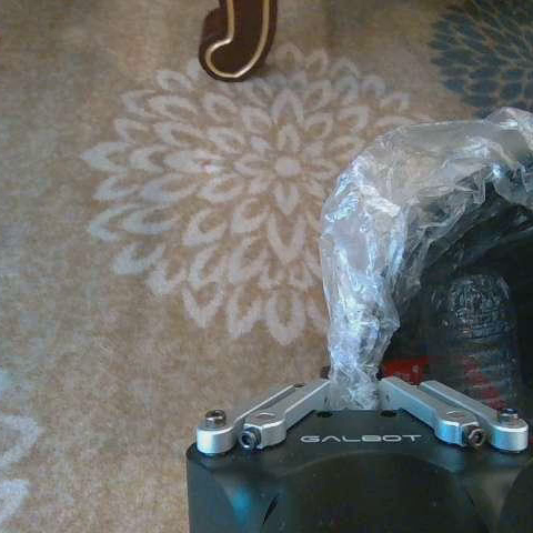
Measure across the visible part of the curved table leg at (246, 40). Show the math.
Physical size ~ 9.0 cm
Edge pixels: (201, 40), (272, 40)
Size in pixels = 272 - 201 = 71 px
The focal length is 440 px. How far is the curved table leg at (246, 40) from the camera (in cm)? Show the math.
Depth = focal length * physical size / size in pixels = 440 * 9.0 / 71 = 55.8 cm
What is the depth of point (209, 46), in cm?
54.7
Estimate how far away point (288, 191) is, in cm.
52.7
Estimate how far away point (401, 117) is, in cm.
61.4
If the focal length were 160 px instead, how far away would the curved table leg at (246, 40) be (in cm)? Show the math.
Depth = focal length * physical size / size in pixels = 160 * 9.0 / 71 = 20.3 cm
